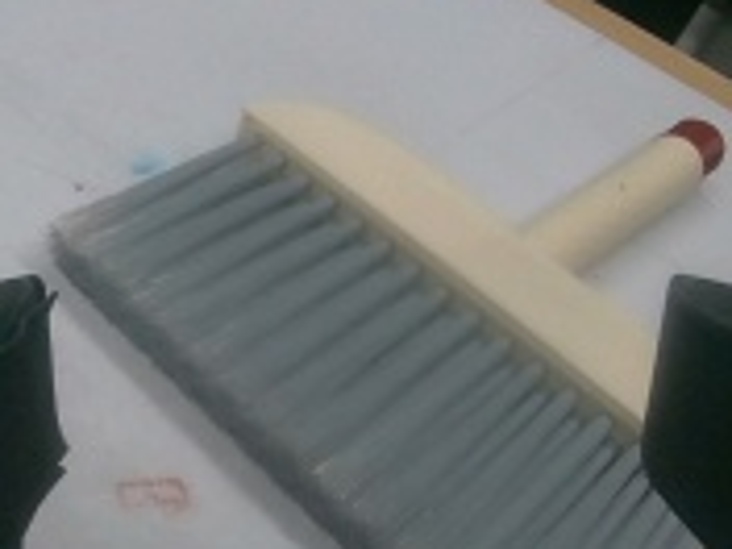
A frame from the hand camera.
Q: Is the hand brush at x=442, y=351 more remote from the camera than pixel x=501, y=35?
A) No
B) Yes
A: A) No
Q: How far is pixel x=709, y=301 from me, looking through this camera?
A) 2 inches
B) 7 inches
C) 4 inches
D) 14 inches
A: C) 4 inches
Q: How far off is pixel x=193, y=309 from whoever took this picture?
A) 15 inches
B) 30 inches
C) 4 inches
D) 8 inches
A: D) 8 inches
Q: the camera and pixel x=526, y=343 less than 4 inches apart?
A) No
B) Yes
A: A) No
